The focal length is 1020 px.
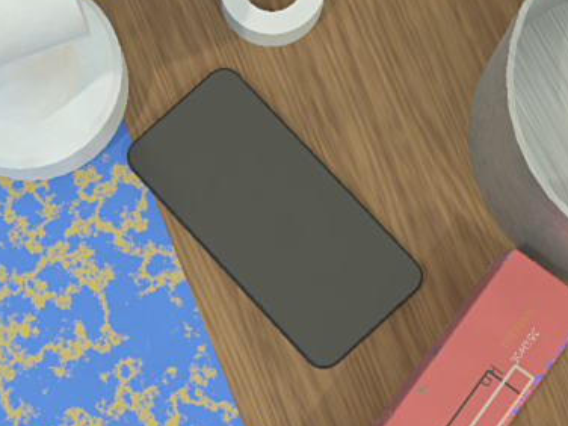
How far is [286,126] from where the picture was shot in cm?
54.9

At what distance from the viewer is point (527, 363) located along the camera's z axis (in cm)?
49.6

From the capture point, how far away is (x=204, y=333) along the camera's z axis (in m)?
0.535

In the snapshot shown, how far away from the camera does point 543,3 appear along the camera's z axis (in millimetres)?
545

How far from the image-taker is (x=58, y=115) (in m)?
0.518

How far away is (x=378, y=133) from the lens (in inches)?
21.93

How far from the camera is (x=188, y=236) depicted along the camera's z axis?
0.544 meters

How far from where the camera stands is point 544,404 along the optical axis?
1.748ft
